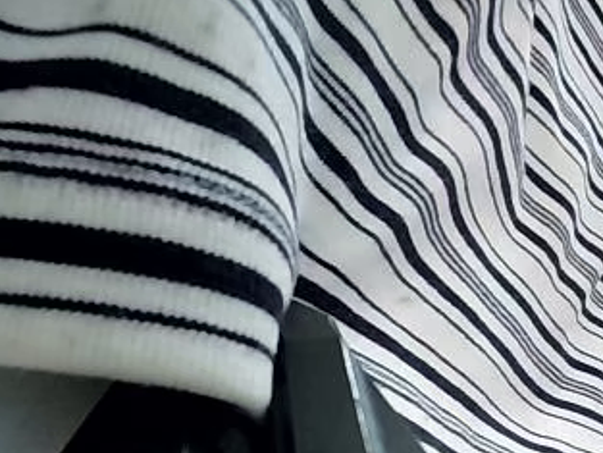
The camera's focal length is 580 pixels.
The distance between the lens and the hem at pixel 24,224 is six centimetres.
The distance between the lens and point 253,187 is seven centimetres.
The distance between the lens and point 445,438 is fourteen centimetres.
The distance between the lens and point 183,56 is six centimetres.
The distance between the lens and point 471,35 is thirteen centimetres.
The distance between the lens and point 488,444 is fifteen centimetres.
